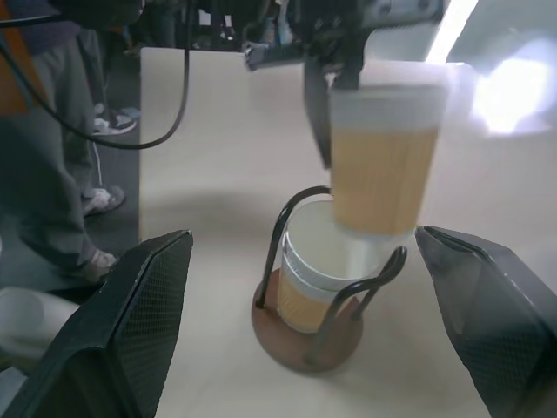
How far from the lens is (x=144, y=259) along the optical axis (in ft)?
0.24

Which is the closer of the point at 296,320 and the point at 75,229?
the point at 296,320

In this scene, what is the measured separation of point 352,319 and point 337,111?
20.4 centimetres

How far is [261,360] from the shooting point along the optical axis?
28.6 cm

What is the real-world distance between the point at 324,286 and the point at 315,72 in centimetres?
13.8

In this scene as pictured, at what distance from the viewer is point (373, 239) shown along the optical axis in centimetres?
21.4

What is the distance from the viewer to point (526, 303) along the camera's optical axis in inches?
2.38

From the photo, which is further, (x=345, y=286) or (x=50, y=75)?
(x=50, y=75)

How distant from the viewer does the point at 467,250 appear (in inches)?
3.04

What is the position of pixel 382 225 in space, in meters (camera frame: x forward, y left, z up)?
(0.205, -0.065, -0.010)

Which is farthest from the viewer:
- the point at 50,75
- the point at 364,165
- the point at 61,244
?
the point at 61,244

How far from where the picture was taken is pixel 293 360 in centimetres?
28.7

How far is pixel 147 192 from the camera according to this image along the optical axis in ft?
1.30

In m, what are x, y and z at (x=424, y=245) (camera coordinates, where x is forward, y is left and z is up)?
(0.097, -0.043, -0.010)

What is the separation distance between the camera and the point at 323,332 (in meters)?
0.25

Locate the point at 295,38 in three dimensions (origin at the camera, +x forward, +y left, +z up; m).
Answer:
(0.201, -0.013, 0.100)

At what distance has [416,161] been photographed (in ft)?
0.60

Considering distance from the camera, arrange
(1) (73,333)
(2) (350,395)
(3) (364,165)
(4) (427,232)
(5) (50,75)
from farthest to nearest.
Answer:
1. (5) (50,75)
2. (2) (350,395)
3. (3) (364,165)
4. (4) (427,232)
5. (1) (73,333)

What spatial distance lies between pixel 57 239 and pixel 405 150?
3.154 feet

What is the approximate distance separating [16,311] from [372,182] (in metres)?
0.47

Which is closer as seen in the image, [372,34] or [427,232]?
[427,232]

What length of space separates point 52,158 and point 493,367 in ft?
2.93

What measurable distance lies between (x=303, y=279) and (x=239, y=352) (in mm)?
99
